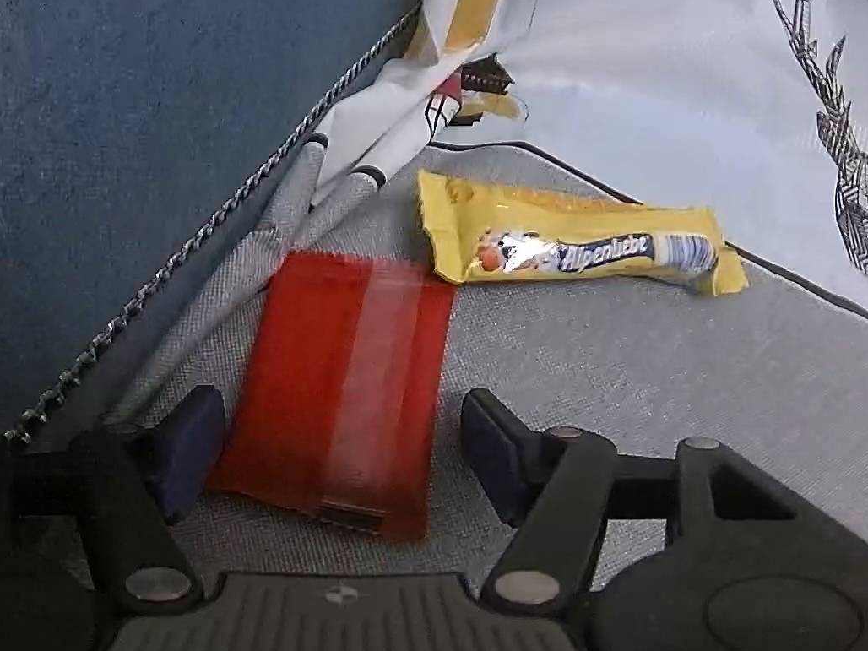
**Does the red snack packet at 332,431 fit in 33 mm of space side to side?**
Nope.

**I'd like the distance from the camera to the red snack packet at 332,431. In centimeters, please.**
15.0 cm.

